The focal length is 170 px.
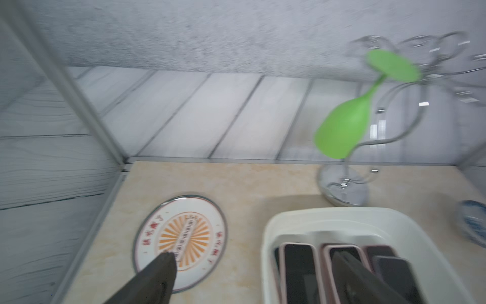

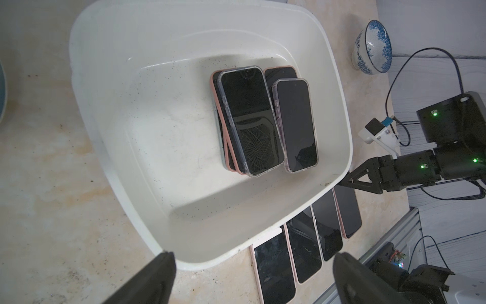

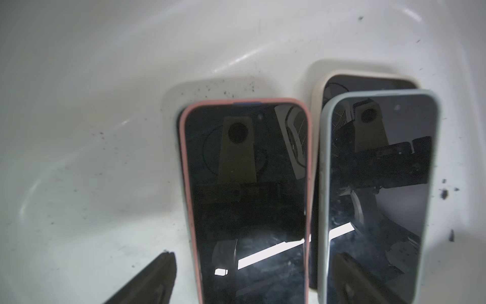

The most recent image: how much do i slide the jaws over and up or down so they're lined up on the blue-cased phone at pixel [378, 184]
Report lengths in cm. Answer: 8.7 cm to the right and 2.3 cm up.
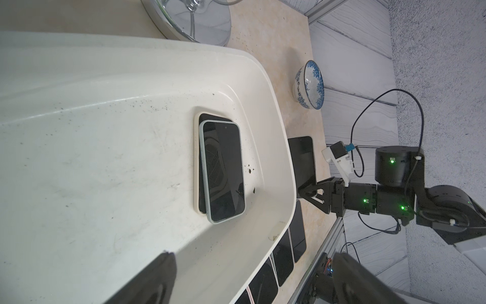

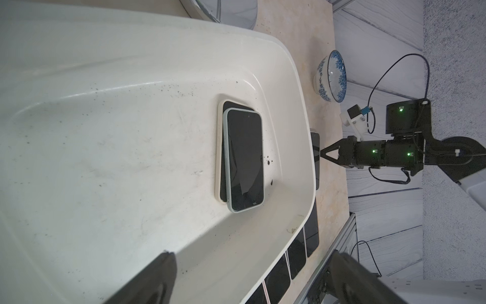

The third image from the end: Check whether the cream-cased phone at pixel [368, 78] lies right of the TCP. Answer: Yes
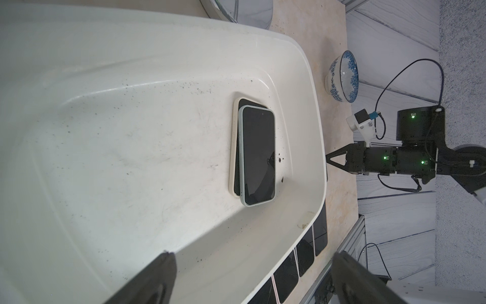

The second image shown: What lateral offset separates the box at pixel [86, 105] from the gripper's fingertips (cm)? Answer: Looks like 13.6 cm to the left.
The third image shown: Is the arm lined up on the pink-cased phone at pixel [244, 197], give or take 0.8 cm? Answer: No
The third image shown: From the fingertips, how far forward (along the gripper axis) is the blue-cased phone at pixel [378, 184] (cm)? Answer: 3.1 cm forward.
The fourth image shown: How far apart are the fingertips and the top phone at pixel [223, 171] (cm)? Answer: It's 18.6 cm.
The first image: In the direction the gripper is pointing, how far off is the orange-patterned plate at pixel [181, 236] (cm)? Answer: Looks like 19.0 cm.
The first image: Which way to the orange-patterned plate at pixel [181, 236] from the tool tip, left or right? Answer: It's left for the orange-patterned plate at pixel [181, 236].
